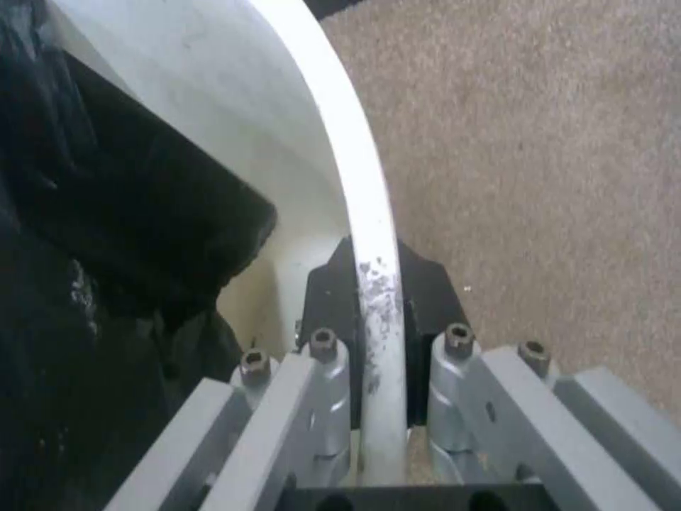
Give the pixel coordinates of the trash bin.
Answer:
(355, 142)

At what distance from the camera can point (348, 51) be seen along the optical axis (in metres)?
0.41

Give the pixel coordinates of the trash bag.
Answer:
(106, 234)

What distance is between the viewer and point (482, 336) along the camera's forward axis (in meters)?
0.32

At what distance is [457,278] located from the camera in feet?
1.11
